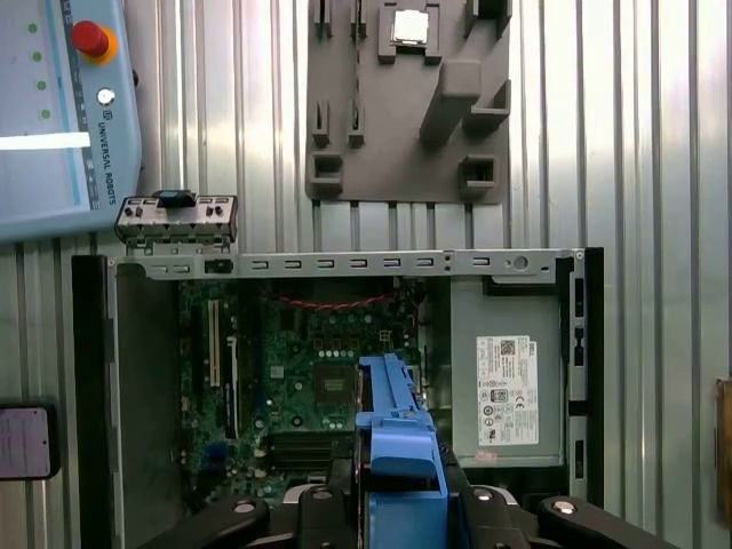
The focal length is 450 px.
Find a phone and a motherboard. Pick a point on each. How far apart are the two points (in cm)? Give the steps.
Phone: at (29, 428), depth ≈ 46.5 cm
Motherboard: at (270, 351), depth ≈ 45.9 cm
Difference in the image plane ≈ 26.6 cm
Depth difference = 46.5 - 45.9 = 0.6 cm
Distance = √(difference in the image plane² + depth difference²) = √(26.6² + 0.6²) = 26.6 cm
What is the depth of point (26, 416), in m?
0.465
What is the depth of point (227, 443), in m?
0.461
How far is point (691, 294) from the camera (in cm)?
47.1
